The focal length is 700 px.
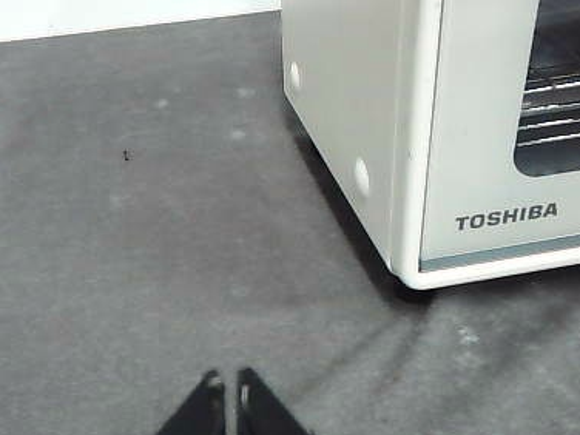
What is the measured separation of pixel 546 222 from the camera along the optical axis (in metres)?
0.288

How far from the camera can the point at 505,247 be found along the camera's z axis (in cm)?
28.9

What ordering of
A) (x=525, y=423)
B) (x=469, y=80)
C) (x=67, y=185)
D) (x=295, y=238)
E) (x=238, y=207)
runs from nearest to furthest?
(x=469, y=80) < (x=525, y=423) < (x=295, y=238) < (x=238, y=207) < (x=67, y=185)

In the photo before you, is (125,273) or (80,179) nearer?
(125,273)

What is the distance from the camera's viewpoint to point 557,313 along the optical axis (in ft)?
1.030

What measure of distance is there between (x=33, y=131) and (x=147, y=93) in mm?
96

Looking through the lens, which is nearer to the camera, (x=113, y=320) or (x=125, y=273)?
(x=113, y=320)

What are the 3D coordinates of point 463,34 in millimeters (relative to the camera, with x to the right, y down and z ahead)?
(55, -59, 232)

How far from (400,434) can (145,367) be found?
0.107 m

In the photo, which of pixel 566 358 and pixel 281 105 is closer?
pixel 566 358

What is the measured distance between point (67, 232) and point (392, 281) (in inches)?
7.04

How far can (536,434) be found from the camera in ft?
0.853

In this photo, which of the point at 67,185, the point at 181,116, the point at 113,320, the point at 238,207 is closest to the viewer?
the point at 113,320

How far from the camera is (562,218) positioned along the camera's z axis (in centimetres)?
28.8

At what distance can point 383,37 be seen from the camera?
256 millimetres

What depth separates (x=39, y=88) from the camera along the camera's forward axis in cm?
56.0

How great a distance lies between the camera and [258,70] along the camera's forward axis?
22.58 inches

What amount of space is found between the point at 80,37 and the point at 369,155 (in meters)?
0.462

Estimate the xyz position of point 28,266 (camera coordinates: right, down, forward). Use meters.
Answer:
(-0.136, 0.025, 0.354)

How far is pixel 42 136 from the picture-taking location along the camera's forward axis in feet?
1.595

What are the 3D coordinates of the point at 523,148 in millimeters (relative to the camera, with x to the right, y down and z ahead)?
(85, -25, 266)

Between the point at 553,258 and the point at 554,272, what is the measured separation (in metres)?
0.046

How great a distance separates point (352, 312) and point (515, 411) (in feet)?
0.260
